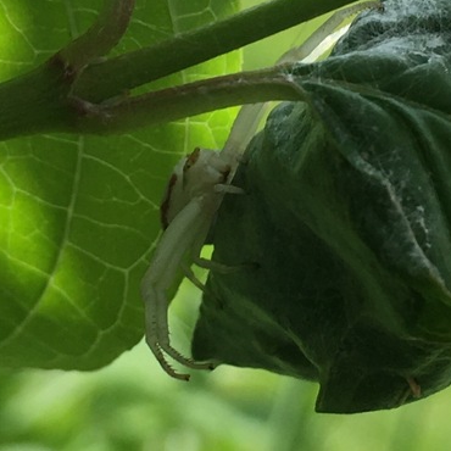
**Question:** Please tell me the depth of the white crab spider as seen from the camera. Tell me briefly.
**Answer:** The white crab spider lies at roughly 3.9 in from the camera.

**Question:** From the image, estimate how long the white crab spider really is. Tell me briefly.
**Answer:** The estimate for the length of the white crab spider is 1.0 in.

